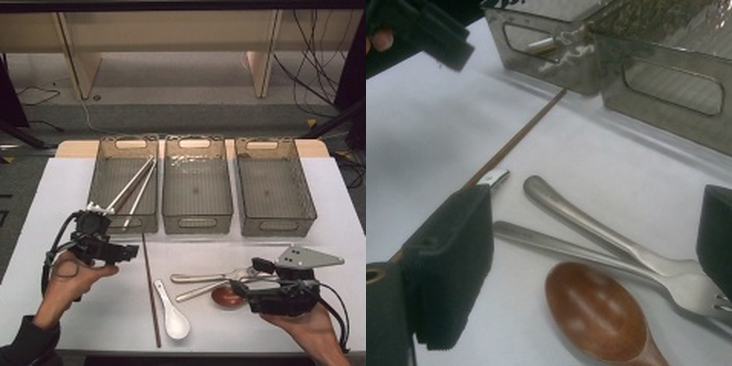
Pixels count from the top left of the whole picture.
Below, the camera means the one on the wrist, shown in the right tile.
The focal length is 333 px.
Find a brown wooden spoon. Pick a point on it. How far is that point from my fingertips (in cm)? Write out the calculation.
Where the fingertips would meet: pixel (591, 202), depth ≈ 11.2 cm
Brown wooden spoon: pixel (597, 316), depth ≈ 17.1 cm
Ahead = object depth - fingertip depth = 17.1 - 11.2 = 5.9 cm
Right of the fingertips ≈ 0.7 cm
Down from the fingertips ≈ 6.2 cm
Straight-line distance = sqrt(ahead^2 + right^2 + down^2) = sqrt(5.9^2 + 0.7^2 + 6.2^2) = 8.6 cm
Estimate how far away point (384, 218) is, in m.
0.280
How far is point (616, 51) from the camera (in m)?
0.259
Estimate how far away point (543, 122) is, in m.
0.323
